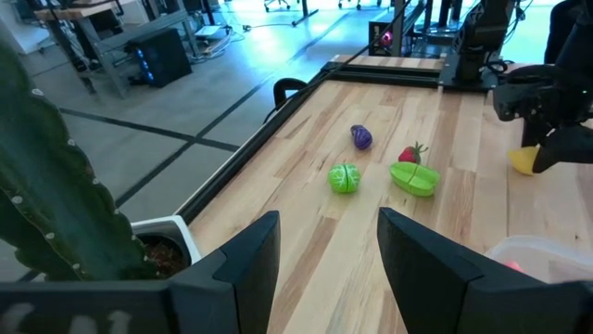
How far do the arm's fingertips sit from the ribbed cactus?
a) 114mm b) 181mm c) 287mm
b
